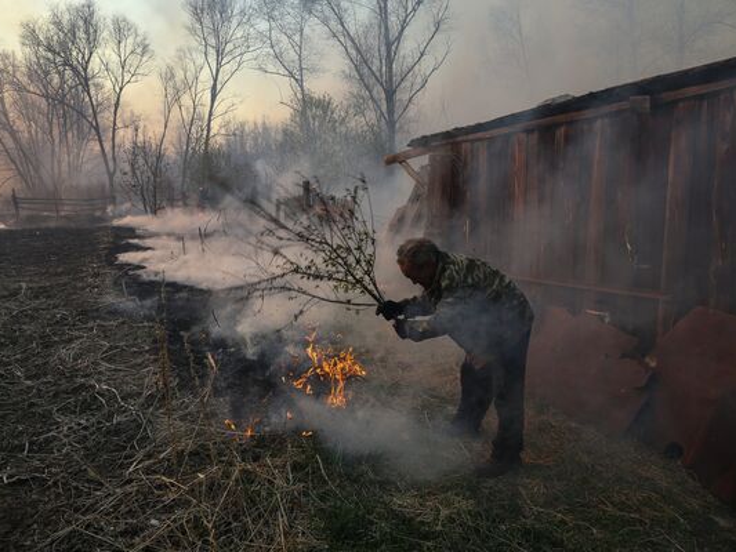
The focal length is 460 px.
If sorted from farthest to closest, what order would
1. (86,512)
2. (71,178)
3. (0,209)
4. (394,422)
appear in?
(71,178)
(0,209)
(394,422)
(86,512)

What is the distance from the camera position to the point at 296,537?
2.96 metres

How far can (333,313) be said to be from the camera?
26.5ft

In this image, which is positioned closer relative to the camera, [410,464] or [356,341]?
[410,464]

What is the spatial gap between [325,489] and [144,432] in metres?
1.89

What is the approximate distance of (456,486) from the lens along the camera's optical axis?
352 cm

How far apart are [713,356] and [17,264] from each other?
15.2 meters

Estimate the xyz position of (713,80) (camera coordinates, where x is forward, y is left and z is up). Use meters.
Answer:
(4.45, -3.34, 1.89)

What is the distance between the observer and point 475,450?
13.5ft

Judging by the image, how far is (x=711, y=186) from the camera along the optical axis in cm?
450

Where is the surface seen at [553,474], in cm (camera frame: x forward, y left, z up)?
(373, -150, -160)

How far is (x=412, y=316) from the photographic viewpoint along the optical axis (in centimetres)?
401

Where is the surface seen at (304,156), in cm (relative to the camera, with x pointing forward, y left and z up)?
(3103, 427, 804)

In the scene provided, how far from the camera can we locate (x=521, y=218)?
675 cm

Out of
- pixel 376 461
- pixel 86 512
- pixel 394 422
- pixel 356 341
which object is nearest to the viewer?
pixel 86 512

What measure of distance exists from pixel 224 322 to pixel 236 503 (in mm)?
4683

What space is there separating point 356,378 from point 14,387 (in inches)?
150

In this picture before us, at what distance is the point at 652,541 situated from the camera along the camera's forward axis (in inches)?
117

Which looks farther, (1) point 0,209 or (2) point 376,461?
(1) point 0,209

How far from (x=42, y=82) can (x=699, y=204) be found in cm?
5144

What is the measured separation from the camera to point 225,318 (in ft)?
25.8

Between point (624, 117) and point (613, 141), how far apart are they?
27cm

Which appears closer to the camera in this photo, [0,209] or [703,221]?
[703,221]
